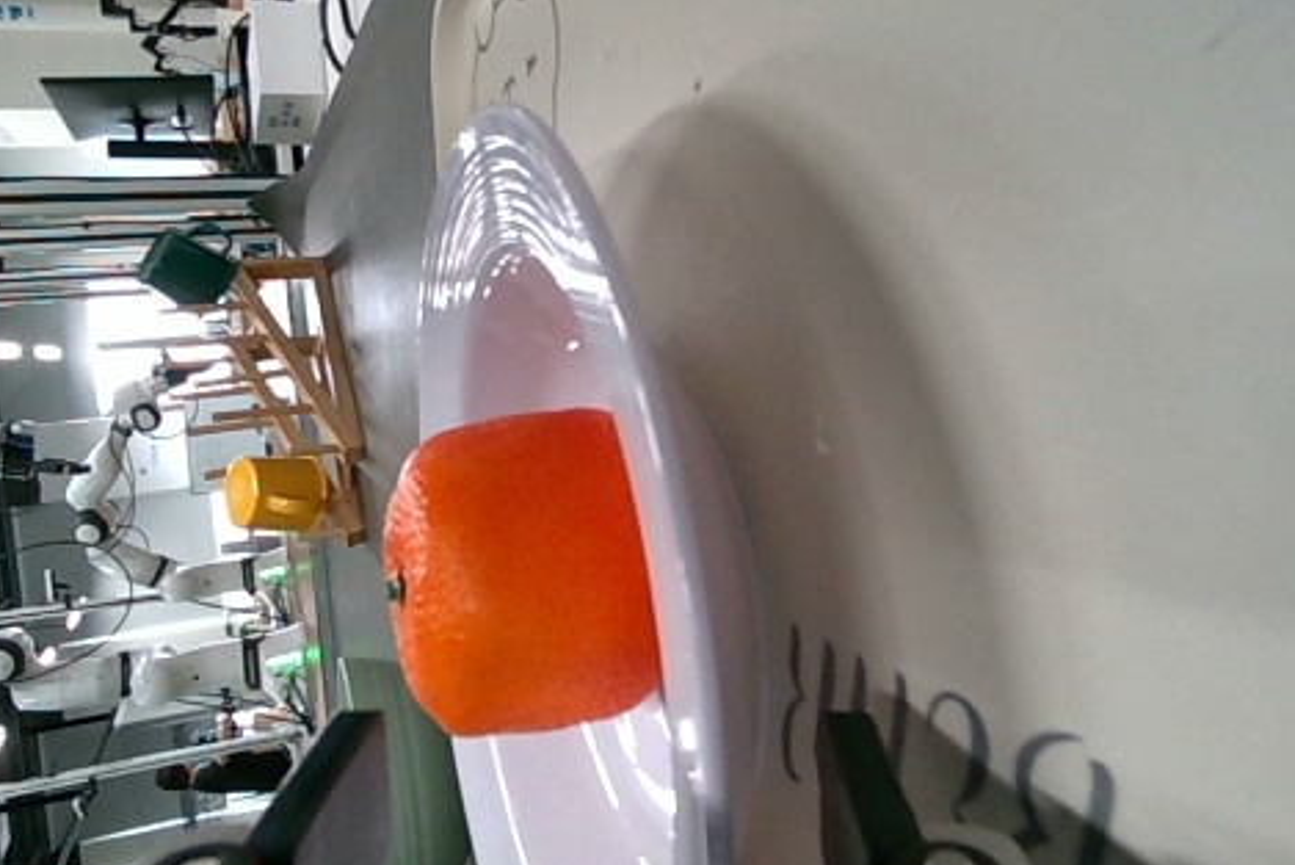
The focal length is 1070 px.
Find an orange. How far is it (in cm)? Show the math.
Position in the image: (526, 573)
Edge pixels: (489, 422), (546, 732)
Span in the image = sqrt((546 - 489)^2 + (732 - 422)^2) = 315 px
Real span: about 6.4 cm
Distance from the camera = focal length * real span / span in the image = 1070 * 6.4 / 315 = 21.7 cm
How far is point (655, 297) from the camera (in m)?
0.231
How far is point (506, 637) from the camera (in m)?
0.200
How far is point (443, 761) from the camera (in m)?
0.512
